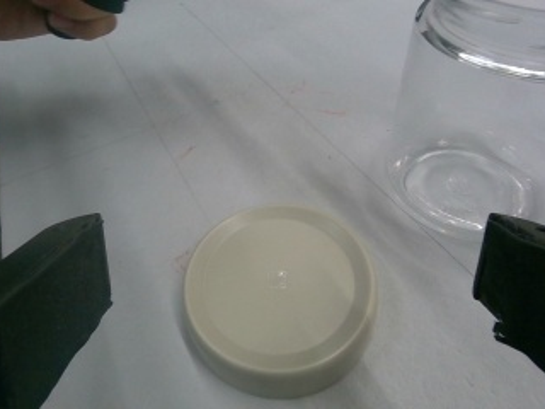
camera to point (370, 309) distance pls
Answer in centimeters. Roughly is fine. The camera is 15 centimeters from point (370, 309).
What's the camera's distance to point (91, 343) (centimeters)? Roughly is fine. I'd say 16 centimeters.
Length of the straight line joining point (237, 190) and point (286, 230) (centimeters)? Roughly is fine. Best guess: 6 centimeters.
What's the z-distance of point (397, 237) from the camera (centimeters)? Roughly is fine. The camera is 19 centimeters from point (397, 237).
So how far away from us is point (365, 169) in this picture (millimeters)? Somewhere near 221 millimeters.
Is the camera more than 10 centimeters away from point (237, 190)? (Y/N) Y.
